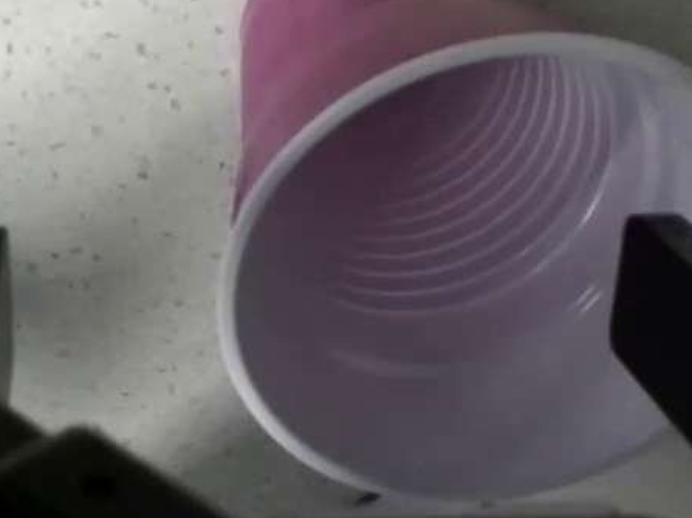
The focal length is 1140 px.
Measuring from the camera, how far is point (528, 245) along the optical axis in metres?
0.252

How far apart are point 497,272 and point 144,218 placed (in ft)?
0.331

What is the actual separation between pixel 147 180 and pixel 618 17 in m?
0.125

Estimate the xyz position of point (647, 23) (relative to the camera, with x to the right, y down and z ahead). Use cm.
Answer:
(7.3, -5.9, 30.2)

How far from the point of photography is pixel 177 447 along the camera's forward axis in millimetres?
351

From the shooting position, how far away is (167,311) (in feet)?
1.060

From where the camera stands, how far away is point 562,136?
0.832 feet

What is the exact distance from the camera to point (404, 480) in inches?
8.47

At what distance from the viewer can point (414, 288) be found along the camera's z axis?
0.251 metres

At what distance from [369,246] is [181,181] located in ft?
0.215

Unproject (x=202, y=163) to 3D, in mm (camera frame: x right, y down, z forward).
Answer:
(-38, -25, 299)

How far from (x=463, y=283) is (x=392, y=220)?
2.4 cm

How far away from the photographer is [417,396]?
0.758 ft

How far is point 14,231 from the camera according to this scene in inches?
11.78

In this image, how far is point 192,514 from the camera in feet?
0.302

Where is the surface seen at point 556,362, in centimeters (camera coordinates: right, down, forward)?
(3.9, 1.9, 23.6)
